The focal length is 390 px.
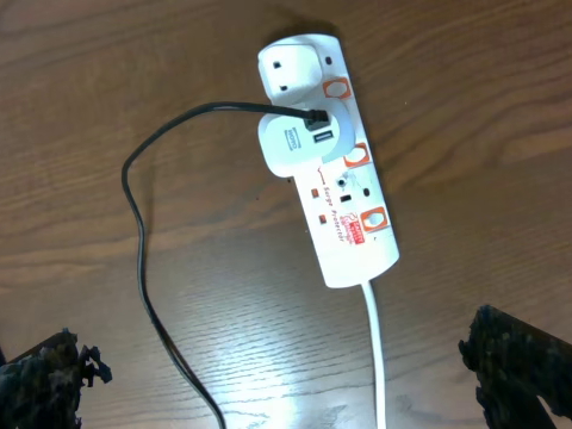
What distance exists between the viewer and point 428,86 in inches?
12.91

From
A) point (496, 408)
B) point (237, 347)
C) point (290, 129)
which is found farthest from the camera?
point (237, 347)

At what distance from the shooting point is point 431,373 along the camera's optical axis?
0.352m

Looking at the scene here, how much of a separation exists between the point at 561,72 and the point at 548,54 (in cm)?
1.8

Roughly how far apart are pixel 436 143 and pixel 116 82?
0.288 m

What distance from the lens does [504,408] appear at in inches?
2.94

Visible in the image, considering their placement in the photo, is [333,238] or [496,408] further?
[333,238]

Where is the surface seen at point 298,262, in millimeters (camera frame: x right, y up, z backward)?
(11, -43, -349)

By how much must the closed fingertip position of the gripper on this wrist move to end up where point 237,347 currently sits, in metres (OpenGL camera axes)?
(-0.039, -0.090, -0.265)

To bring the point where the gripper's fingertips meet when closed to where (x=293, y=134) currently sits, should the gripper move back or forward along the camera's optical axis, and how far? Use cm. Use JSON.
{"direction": "forward", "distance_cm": 18.5}

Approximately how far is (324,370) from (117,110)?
30.5 cm

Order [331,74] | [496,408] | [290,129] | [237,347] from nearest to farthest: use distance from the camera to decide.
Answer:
[496,408] → [290,129] → [331,74] → [237,347]

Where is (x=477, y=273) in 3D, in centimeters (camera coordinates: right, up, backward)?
(16.3, -5.0, -34.1)

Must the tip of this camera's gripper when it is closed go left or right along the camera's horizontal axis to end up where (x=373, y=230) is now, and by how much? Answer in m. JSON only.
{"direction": "right", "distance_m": 0.077}

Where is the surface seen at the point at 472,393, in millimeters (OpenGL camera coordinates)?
(40, -38, -85)

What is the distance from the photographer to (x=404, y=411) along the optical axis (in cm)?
35.6

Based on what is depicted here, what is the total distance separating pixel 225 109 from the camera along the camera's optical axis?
338mm

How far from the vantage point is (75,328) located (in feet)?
1.209

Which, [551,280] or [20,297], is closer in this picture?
[551,280]

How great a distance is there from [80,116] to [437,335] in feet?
1.247

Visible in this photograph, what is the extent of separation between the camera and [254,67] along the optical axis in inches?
13.13

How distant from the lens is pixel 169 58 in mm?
337

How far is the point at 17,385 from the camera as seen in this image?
7.0cm

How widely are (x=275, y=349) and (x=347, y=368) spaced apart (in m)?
0.067

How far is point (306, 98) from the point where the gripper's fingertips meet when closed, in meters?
0.249

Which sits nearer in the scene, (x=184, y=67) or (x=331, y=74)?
(x=331, y=74)

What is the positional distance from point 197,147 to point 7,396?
29.3cm
